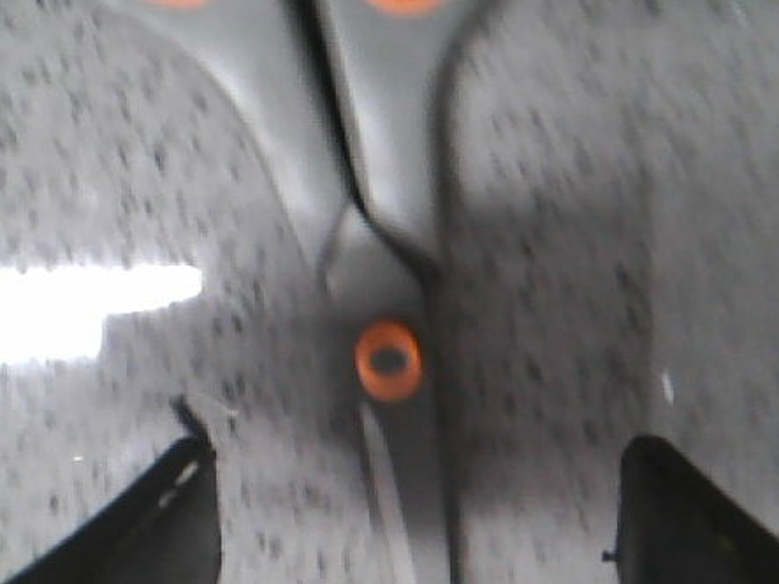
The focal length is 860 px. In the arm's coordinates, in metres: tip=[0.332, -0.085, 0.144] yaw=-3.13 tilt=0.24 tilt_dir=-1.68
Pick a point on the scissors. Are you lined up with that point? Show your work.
Scissors: pixel (345, 138)
Going straight down, the gripper lands at: (426, 428)
Error right in the picture ~ -0.011 m
Error up in the picture ~ 0.050 m
Picture right, in the arm's axes = (cos(yaw), sin(yaw)) = (cos(-3.13), sin(-3.13)) = (-1.000, -0.012)
Picture up, in the arm's axes = (-sin(yaw), cos(yaw)) = (0.012, -1.000)
Move = error right * picture right + error up * picture up = -0.011 * (-1.000, -0.012) + 0.050 * (0.012, -1.000) = (0.012, -0.050) m
New position = tip + move = (0.332, -0.085) + (0.012, -0.050) = (0.344, -0.135) m
Distance to move = sqrt(0.012**2 + (-0.050)**2) = 0.051 m
Lined up (within 0.02 m)? 0.051 >= 0.02, so no
